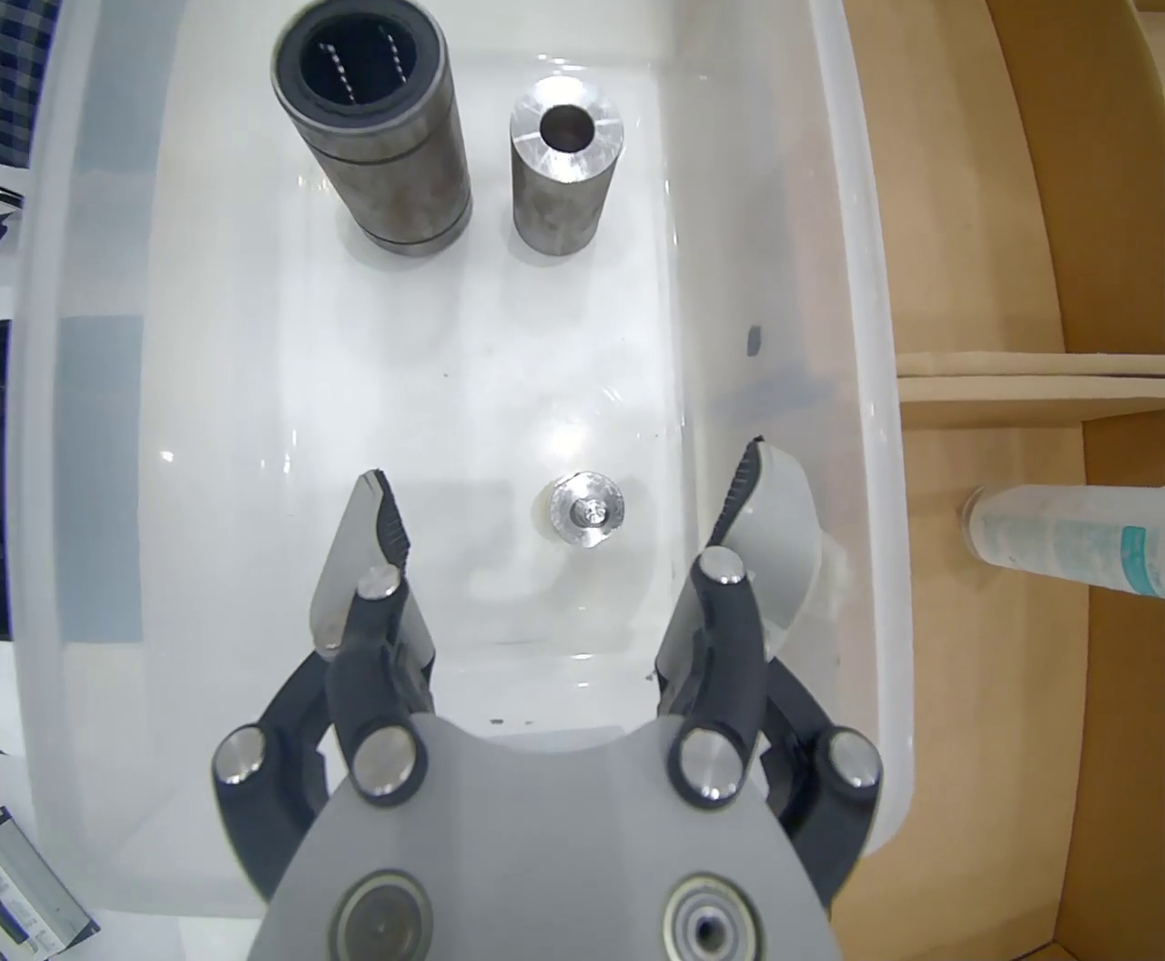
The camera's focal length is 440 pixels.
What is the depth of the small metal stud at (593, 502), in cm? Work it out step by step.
Physical span ≈ 2.5 cm
Edges: (553, 528), (617, 487)
Span in the image = √((617 - 553)² + (528 - 487)²) = 76 px
Distance = focal length × physical span / span in the image = 440 × 2.5 / 76 = 14.5 cm
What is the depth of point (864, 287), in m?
0.099
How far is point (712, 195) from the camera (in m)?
0.166
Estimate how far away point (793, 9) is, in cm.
10.8
